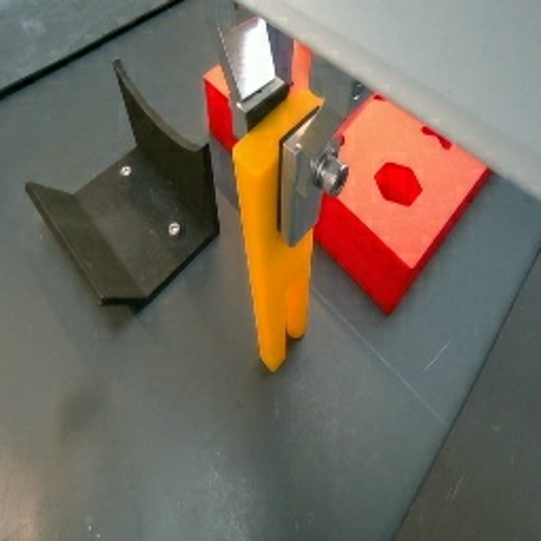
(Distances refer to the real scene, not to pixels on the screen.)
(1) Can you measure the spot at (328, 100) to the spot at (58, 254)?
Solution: 268 millimetres.
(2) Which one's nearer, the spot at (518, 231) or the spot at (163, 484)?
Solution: The spot at (163, 484).
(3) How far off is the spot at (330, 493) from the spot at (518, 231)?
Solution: 247 millimetres.
